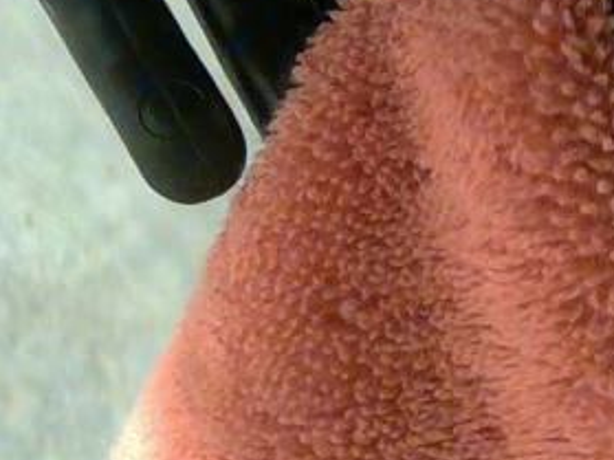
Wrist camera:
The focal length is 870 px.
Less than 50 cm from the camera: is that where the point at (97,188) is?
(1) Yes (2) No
(2)
